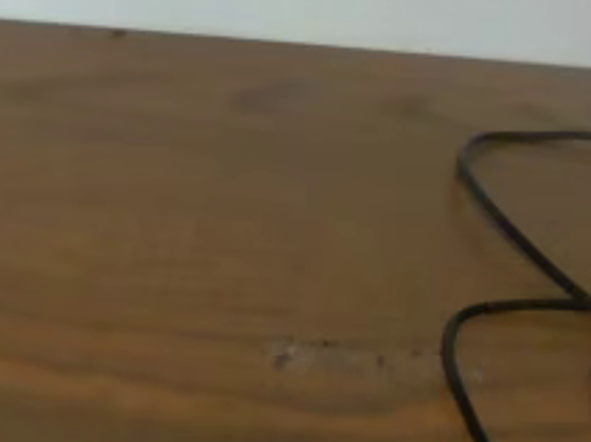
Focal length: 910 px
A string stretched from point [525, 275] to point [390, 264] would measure 6 cm.
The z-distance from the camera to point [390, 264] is 42 cm.
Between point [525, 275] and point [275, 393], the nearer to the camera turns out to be point [275, 393].
